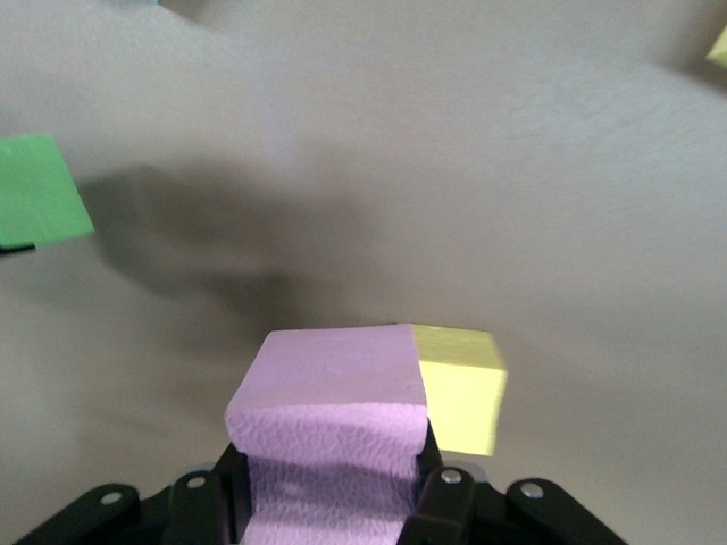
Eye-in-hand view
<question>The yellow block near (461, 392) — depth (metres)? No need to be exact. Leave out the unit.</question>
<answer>0.26</answer>
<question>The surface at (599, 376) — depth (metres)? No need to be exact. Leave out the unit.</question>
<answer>0.31</answer>
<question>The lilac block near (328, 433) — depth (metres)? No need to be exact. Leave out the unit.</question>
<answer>0.13</answer>
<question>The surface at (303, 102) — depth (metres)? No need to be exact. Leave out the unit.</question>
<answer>0.28</answer>
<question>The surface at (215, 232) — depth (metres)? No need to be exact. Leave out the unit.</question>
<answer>0.31</answer>
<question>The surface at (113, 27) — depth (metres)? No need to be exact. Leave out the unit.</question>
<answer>0.28</answer>
